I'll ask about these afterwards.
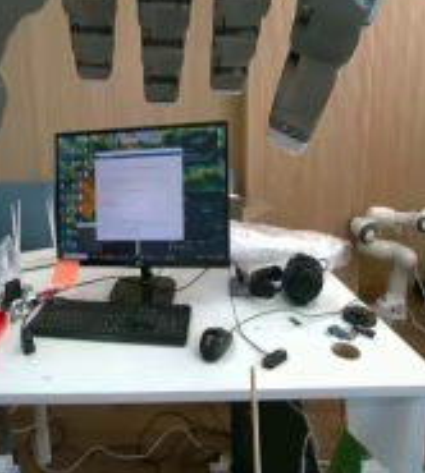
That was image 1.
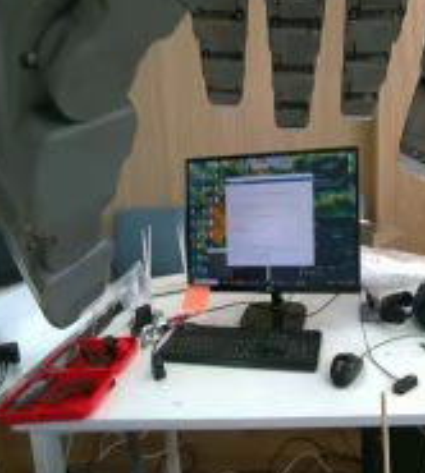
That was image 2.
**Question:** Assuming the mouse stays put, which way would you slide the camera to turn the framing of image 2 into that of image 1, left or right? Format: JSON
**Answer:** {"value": "right"}

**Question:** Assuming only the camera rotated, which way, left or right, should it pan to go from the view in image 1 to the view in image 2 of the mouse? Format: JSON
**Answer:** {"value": "left"}

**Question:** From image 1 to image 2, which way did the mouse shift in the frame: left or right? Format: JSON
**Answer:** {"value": "right"}

